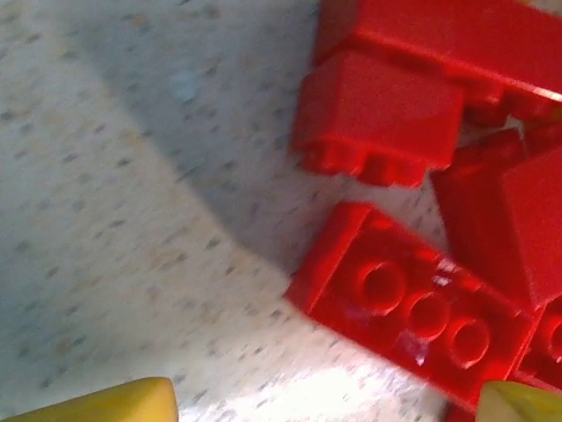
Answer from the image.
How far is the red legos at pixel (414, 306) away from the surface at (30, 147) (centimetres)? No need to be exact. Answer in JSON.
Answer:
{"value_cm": 10}
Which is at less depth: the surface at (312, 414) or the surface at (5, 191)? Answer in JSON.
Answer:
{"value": "surface at (5, 191)"}
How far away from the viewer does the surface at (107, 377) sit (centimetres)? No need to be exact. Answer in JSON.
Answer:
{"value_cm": 12}
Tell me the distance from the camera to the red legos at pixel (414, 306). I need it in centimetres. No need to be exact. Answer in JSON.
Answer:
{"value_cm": 12}
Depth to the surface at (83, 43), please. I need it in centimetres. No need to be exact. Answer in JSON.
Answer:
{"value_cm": 11}
